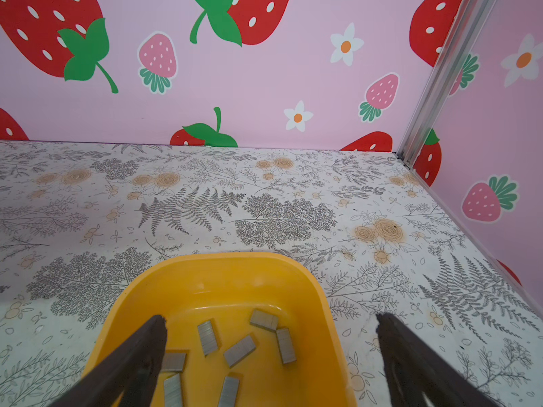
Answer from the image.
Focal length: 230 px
Is the spot at pixel column 495, row 270 at a shallower depth than the spot at pixel column 158, row 176?
Answer: yes
Camera-wise, the spot at pixel column 216, row 338 or the spot at pixel column 508, row 266, which is closer? Reply in plain English.
Answer: Measured from the camera, the closer of the spot at pixel column 216, row 338 and the spot at pixel column 508, row 266 is the spot at pixel column 216, row 338.
Guess how far the spot at pixel column 151, row 122 is from the lens. Reply in plain English.
Answer: Measured from the camera, the spot at pixel column 151, row 122 is 48.0 cm away.
